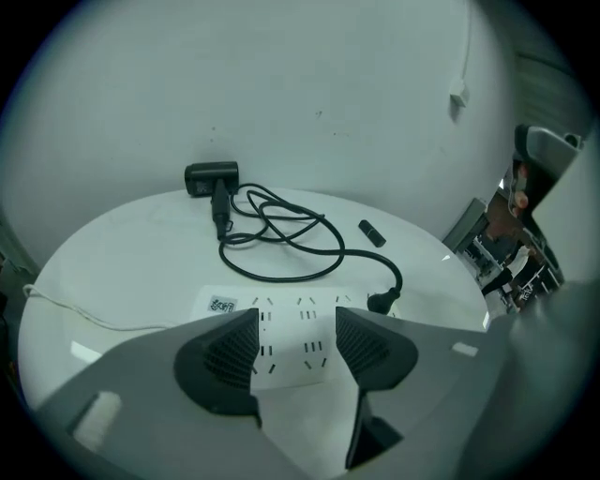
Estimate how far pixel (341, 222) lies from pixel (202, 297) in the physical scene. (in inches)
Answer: ~11.5 in
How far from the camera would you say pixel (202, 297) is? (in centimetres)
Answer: ~13.3 cm
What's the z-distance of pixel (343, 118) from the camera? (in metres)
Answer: ~0.291 m
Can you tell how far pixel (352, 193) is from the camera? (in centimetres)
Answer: ~45.2 cm
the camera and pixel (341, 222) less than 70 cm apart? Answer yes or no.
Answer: yes
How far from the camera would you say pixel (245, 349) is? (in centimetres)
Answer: ~6.8 cm
